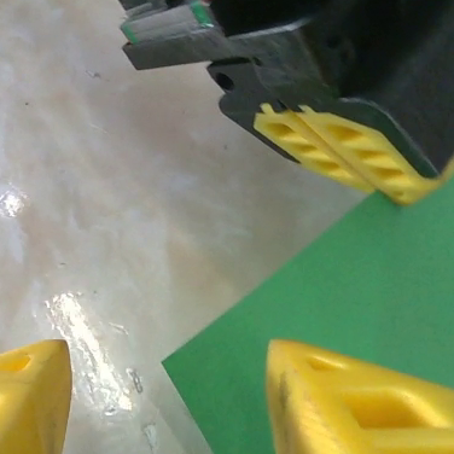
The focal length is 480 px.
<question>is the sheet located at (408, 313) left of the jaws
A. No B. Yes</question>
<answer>A</answer>
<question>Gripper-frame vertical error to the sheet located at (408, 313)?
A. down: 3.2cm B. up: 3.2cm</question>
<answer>A</answer>
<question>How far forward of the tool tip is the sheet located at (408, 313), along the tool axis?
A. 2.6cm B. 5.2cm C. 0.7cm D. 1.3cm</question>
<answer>B</answer>
